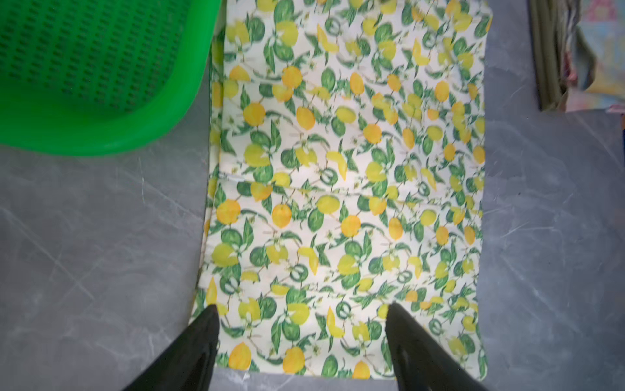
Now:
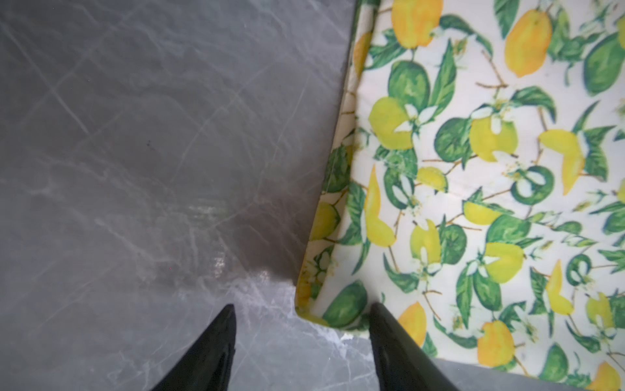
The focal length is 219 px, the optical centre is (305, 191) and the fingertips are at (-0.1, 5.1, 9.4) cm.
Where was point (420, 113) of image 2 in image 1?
[240, 247]
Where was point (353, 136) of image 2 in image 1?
[202, 265]
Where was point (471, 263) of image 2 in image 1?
[280, 316]
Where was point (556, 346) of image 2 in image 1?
[331, 356]
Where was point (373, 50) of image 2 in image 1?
[210, 227]
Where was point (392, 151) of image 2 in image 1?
[224, 267]
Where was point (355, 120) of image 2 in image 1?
[203, 257]
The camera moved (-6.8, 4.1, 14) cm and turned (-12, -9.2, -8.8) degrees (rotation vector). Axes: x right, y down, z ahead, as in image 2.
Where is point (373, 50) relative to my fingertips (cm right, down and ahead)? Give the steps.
Match in image 1: (210, 227)
Lens distortion: small, but non-square pixels can throw off triangulation
Depth by eye ≈ 9.0 cm
Right of the camera ≈ 2.8 cm
Down from the camera ≈ -5.4 cm
Offset = (right, down, depth) − fingertips = (2.8, -5.4, 9.0) − (-0.1, 5.1, 9.4) = (2.9, -10.5, -0.4) cm
If I closed now, would that point be between the fingertips? no
